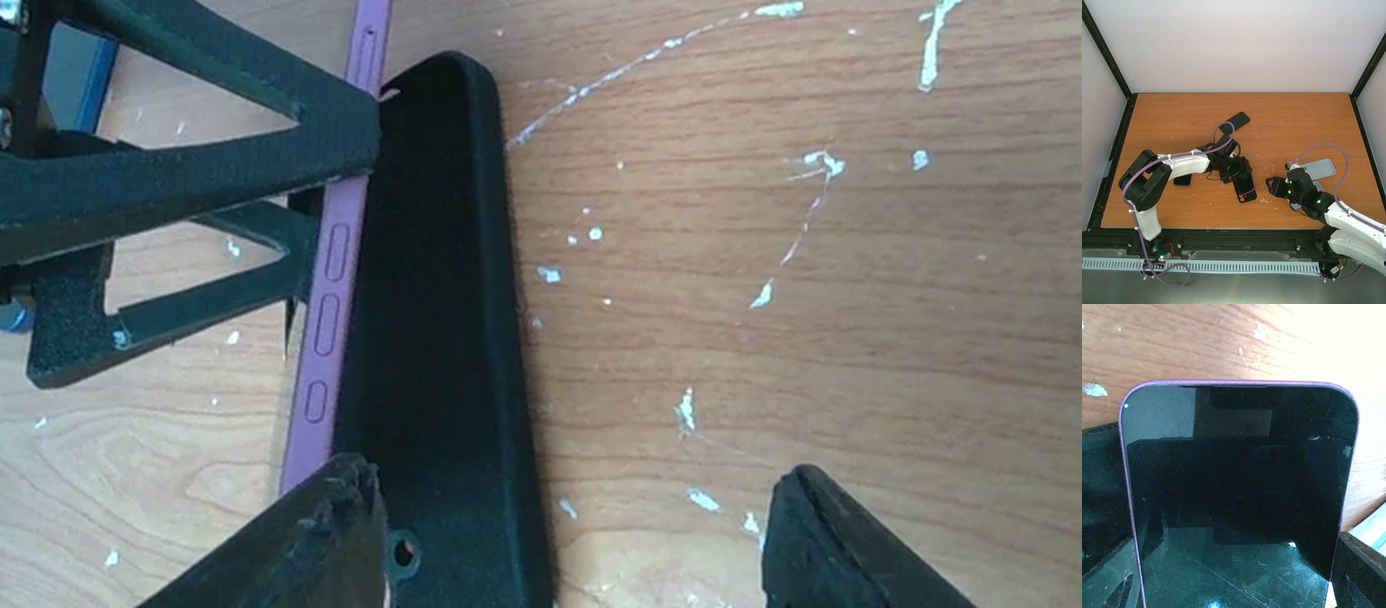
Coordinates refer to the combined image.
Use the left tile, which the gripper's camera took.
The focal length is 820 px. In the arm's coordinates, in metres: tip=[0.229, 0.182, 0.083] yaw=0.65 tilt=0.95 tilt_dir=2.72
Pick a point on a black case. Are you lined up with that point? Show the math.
Black case: at (448, 346)
Spot straight below the gripper: (804, 486)
Gap right in the picture ≈ -0.083 m
Gap up in the picture ≈ 0.033 m
Picture right, in the arm's axes = (cos(yaw), sin(yaw)) = (cos(0.65), sin(0.65)) = (0.796, 0.605)
Picture up, in the arm's axes = (-sin(yaw), cos(yaw)) = (-0.605, 0.796)
Move = gap right * picture right + gap up * picture up = -0.083 * (0.796, 0.605) + 0.033 * (-0.605, 0.796) = (-0.086, -0.024) m
Goal = tip + move = (0.229, 0.182) + (-0.086, -0.024) = (0.143, 0.158) m
Length of the move = sqrt((-0.086)^2 + (-0.024)^2) = 0.089 m
Lined up (within 0.02 m)? 0.089 >= 0.02, so no
